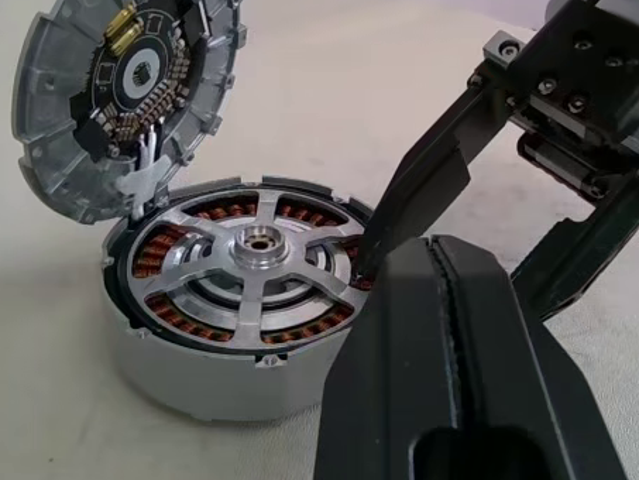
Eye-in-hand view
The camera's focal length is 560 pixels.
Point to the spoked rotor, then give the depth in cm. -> 257,246, 17.7 cm
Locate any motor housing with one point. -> 201,377
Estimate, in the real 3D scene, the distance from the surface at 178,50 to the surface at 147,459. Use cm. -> Approximately 11.3 cm
